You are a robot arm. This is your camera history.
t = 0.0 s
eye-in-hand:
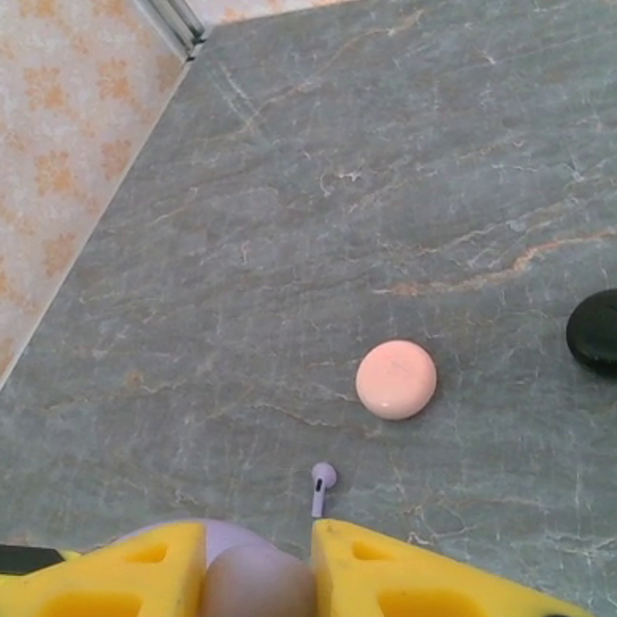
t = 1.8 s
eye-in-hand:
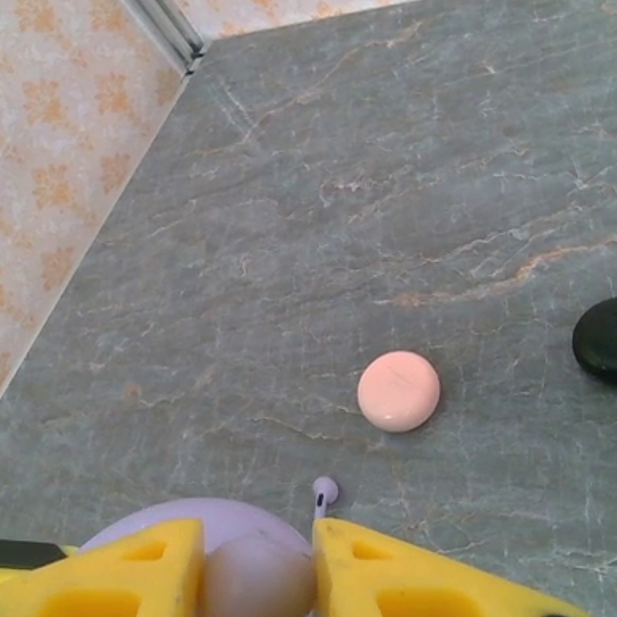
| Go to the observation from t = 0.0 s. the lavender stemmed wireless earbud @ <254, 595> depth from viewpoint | 8.5 centimeters |
